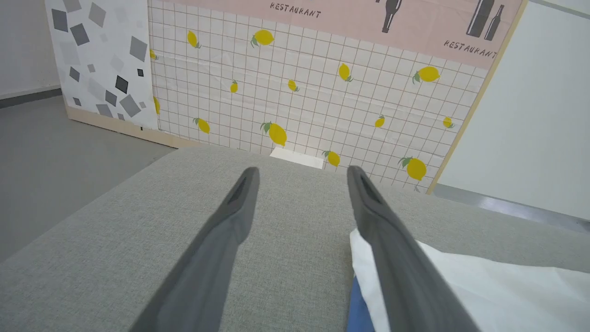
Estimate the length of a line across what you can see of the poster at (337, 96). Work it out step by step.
Actual span ≈ 130.2 cm
Opposite edges: (156, 96), (475, 96)
Apparent span = 475 - 156 = 319 px
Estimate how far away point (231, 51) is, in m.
0.880
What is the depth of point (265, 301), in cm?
20.9
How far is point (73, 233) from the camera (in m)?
0.242
